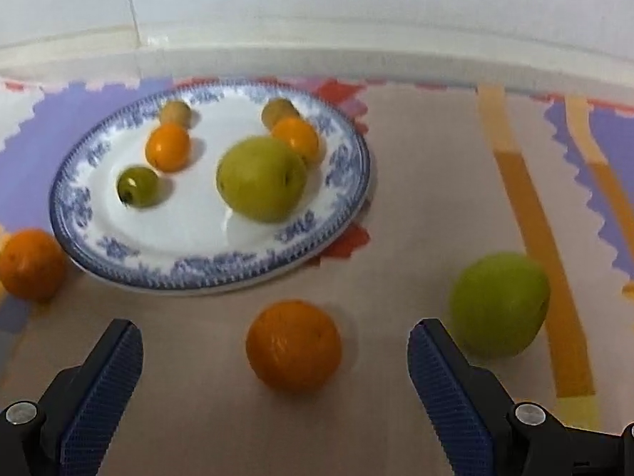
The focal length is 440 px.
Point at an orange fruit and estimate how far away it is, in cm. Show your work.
Pixel: (290, 342)
Edges: (246, 346), (341, 346)
Span in the image = 341 - 246 = 95 px
True span: about 3.9 cm
Distance from the camera = focal length * true span / span in the image = 440 * 3.9 / 95 = 18.1 cm
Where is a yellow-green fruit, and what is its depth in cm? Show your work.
Pixel: (262, 174)
Edges: (221, 158), (300, 197)
Span in the image = sqrt((300 - 221)^2 + (197 - 158)^2) = 88 px
True span: about 5.0 cm
Distance from the camera = focal length * true span / span in the image = 440 * 5.0 / 88 = 25.0 cm
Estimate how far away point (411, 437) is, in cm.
16.4
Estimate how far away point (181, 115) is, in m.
0.332
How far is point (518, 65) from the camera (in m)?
0.324
